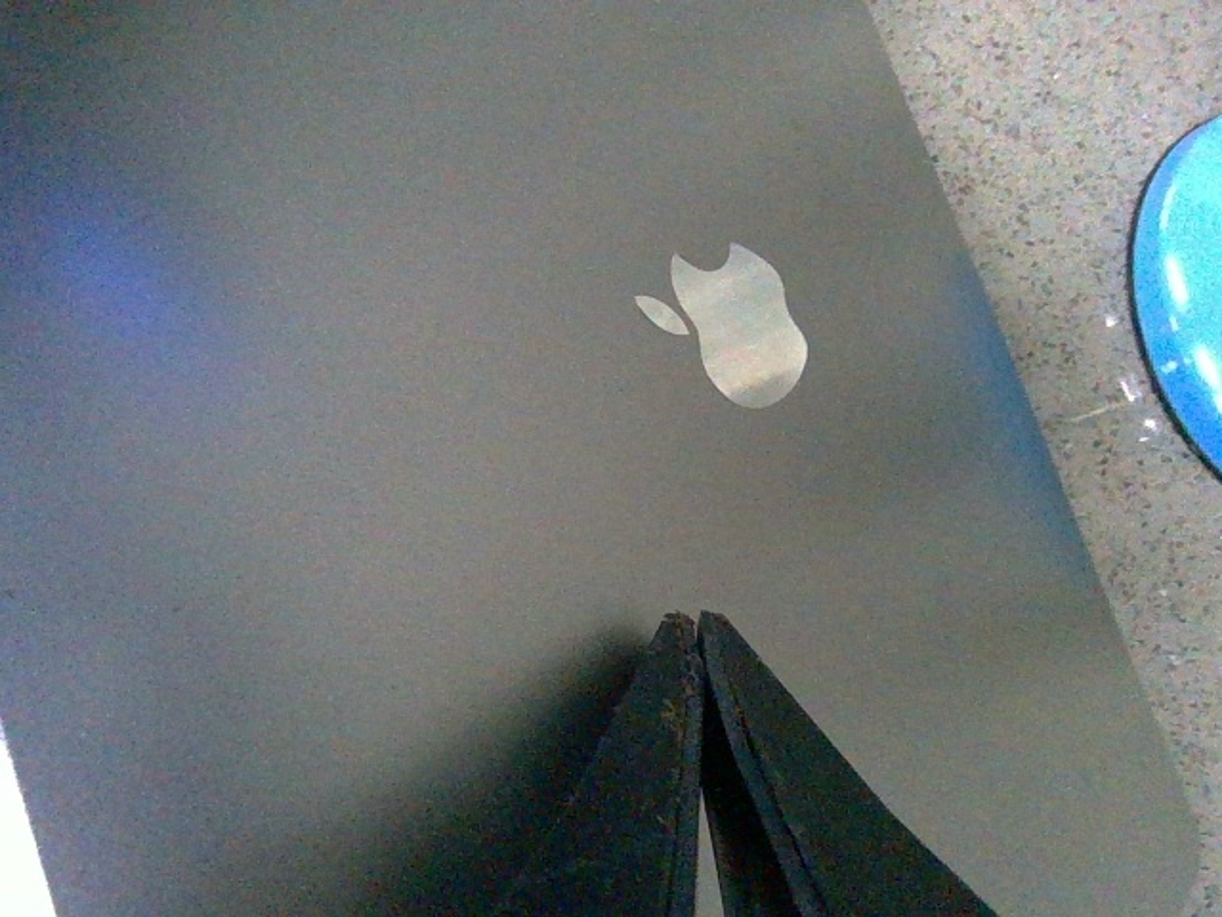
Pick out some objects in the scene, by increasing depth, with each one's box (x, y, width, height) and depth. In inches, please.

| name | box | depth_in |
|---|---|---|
| gray laptop | [0, 0, 1197, 917] | 3.6 |
| blue plastic lid | [1130, 118, 92, 356] | 8.6 |

